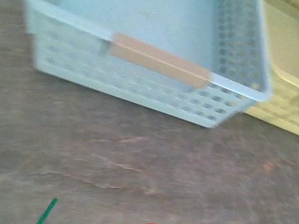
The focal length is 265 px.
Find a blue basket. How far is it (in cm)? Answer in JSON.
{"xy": [146, 92], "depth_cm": 24.7}
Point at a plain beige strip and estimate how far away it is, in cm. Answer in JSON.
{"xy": [159, 59], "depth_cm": 19.3}
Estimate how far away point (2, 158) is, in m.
0.203
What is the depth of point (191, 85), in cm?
21.2
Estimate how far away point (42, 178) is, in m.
0.209
